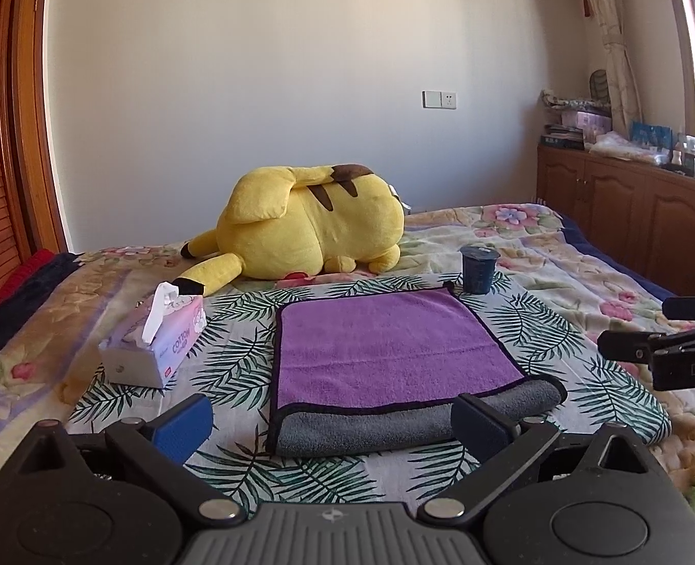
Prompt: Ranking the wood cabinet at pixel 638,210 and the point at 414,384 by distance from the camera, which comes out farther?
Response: wood cabinet at pixel 638,210

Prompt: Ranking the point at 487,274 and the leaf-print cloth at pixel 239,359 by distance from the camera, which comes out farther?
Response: point at 487,274

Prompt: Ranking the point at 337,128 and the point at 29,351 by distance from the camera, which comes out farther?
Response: point at 337,128

